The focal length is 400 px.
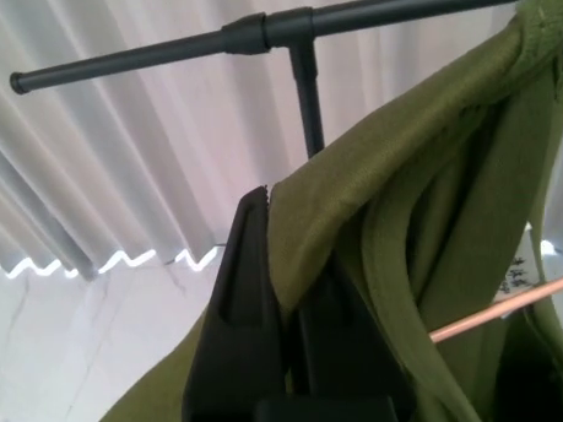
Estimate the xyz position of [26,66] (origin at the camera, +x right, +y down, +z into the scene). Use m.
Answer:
(-0.767, -0.435, 1.108)

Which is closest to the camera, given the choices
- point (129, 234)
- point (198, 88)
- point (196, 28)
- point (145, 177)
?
point (196, 28)

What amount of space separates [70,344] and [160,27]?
126.6 centimetres

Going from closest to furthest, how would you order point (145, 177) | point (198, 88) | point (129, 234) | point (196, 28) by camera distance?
point (196, 28)
point (198, 88)
point (145, 177)
point (129, 234)

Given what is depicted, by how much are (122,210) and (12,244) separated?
28.75 inches

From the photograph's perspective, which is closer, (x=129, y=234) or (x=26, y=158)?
(x=26, y=158)

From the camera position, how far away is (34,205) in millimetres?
1508

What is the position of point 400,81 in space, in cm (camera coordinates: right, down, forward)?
(31.6, -34.8, 110.8)

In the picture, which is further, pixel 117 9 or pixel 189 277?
pixel 189 277

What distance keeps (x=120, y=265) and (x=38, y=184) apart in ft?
1.74

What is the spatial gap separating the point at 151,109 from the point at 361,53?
67.3 cm

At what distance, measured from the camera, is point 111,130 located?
129.3cm

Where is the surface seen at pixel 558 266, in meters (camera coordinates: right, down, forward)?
(0.898, 0.183, 1.390)

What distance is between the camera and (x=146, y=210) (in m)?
1.55

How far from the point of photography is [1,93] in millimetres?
1209

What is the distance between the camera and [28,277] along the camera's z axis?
6.092 ft

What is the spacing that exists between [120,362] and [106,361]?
6.6 cm

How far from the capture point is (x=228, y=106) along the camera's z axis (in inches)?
46.29

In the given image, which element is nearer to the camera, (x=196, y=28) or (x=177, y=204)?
(x=196, y=28)

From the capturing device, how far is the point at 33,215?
4.990ft

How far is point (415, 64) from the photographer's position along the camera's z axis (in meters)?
1.09

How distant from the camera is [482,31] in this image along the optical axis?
100.1 cm

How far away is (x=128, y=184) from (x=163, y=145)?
0.735 feet
